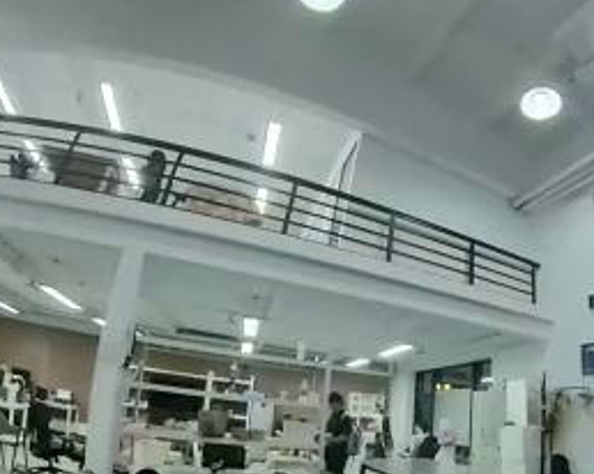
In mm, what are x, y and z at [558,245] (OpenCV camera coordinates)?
(3808, -82, 4290)

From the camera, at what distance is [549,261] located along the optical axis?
14.345 ft

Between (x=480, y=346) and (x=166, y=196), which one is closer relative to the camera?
(x=166, y=196)

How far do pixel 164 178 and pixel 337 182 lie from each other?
273.8 cm

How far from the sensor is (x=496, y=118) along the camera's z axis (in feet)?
15.92

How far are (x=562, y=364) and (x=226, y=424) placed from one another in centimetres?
422.4

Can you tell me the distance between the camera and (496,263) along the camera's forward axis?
14.456 ft

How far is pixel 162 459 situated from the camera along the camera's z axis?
333.4cm

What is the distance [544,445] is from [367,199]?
12.854ft

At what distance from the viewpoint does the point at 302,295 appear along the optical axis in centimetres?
424.2

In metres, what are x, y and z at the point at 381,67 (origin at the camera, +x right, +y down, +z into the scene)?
(1.018, -2.429, 4.920)

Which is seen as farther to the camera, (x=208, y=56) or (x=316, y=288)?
(x=208, y=56)

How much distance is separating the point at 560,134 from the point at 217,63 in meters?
4.95

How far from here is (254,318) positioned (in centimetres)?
513.6

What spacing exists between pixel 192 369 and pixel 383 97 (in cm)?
605.6

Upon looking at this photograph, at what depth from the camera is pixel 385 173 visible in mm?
4856

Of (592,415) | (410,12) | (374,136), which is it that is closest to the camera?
(592,415)

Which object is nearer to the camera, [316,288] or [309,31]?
[316,288]

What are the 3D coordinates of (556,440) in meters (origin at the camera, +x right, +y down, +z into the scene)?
(3.200, 2.587, 3.087)

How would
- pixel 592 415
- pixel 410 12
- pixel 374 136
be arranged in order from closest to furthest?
pixel 592 415
pixel 410 12
pixel 374 136

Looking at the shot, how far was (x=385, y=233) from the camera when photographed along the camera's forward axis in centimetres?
440.9

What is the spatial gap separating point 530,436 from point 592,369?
1240 millimetres

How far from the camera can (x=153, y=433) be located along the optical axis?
3.09m
